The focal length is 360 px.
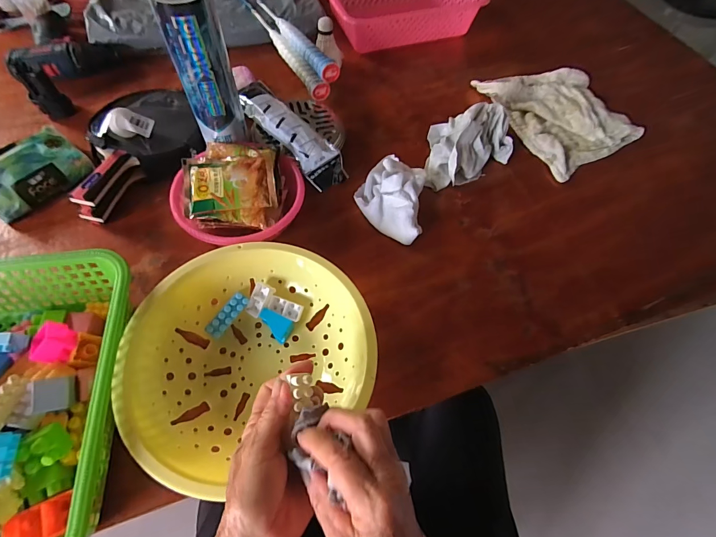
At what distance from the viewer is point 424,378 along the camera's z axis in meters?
0.42

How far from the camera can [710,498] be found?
2.771ft

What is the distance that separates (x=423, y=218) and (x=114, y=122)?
1.502 ft

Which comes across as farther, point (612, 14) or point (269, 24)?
point (612, 14)

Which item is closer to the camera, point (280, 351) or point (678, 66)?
point (280, 351)

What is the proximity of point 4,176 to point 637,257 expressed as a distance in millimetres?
846

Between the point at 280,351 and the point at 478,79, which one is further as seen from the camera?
the point at 478,79

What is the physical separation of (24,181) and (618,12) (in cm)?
122.6

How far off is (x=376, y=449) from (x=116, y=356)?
273 millimetres

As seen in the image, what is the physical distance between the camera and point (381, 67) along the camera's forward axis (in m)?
0.71

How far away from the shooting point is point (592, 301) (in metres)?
0.48

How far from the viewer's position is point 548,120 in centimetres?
64.3

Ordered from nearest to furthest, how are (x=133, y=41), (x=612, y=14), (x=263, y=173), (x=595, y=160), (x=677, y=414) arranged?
(x=263, y=173)
(x=595, y=160)
(x=133, y=41)
(x=677, y=414)
(x=612, y=14)

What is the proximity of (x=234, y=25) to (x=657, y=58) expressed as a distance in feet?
2.73

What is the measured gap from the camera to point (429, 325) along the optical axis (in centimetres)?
45.9

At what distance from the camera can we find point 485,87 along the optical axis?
0.66 m

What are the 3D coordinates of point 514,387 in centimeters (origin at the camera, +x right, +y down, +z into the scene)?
(41.8, 31.8, 97.3)

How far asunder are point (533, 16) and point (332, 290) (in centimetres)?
86.5

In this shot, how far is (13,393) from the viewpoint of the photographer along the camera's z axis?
33.5cm

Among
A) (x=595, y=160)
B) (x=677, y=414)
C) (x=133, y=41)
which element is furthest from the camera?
(x=677, y=414)

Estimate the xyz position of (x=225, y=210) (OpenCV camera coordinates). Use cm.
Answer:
(-16.8, -7.4, 46.3)

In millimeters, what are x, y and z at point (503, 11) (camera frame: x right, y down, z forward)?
(336, -592, 838)

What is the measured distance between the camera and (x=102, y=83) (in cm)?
66.2
